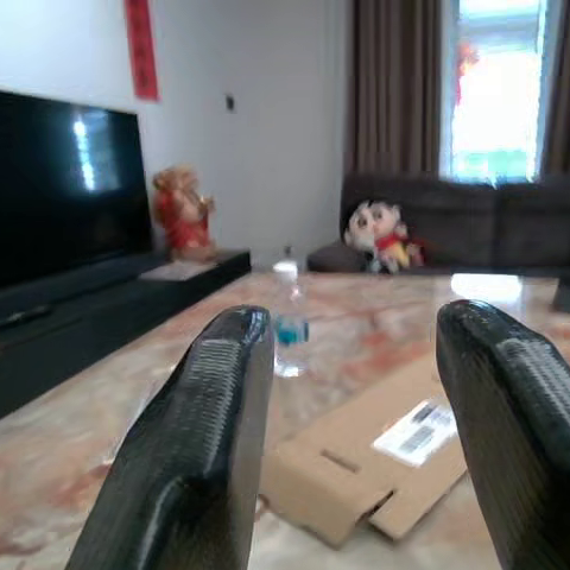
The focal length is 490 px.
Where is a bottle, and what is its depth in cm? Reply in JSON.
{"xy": [289, 311], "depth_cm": 58.1}
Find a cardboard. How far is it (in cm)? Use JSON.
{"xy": [329, 481], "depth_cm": 36.8}
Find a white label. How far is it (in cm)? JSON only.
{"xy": [426, 428], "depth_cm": 44.8}
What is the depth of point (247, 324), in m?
0.085
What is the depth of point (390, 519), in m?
0.336
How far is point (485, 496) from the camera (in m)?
0.080
